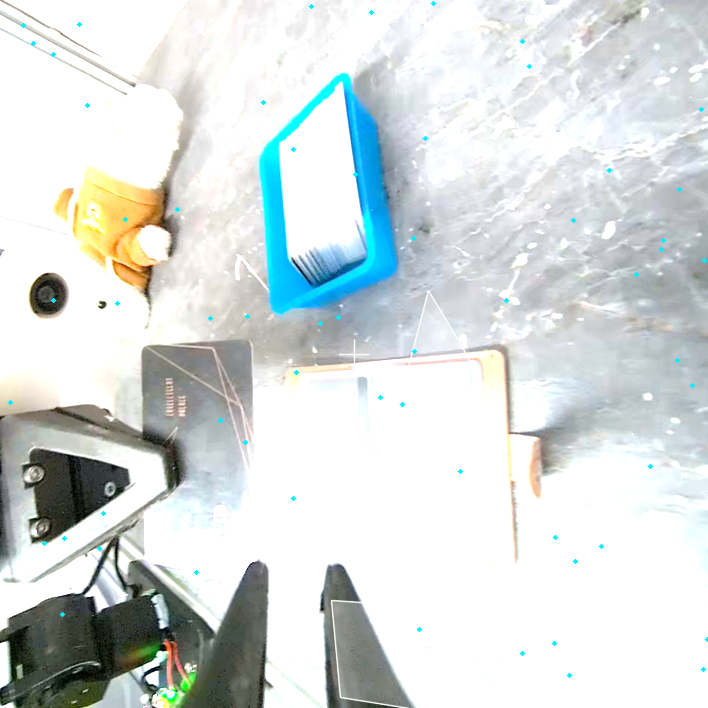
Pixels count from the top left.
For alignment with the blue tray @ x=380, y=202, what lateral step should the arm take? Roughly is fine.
Right 6 cm

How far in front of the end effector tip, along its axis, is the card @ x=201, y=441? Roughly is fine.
6 cm

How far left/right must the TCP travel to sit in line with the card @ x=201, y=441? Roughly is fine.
Left 4 cm

